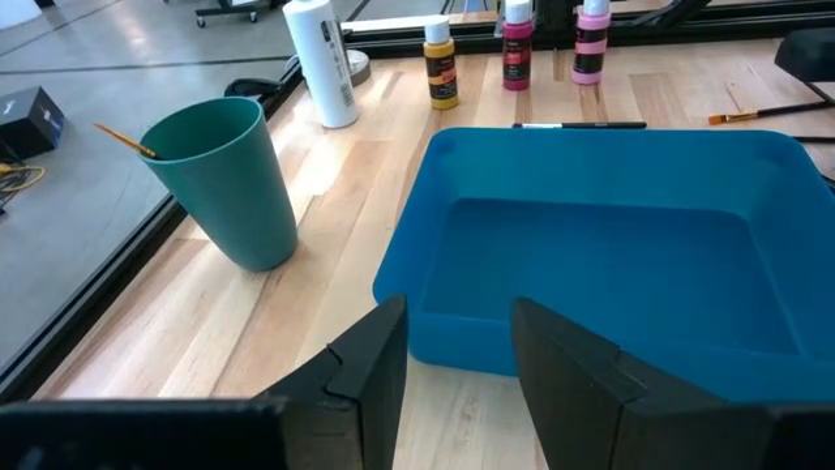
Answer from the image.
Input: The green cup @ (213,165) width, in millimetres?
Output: Something like 76 millimetres.
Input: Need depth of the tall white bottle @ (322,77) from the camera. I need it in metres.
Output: It's 0.465 metres away.
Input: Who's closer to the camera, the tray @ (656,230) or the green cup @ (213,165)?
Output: Looks like the green cup.
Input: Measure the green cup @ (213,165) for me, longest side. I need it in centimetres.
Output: I'd put the green cup @ (213,165) at 13.3 centimetres.
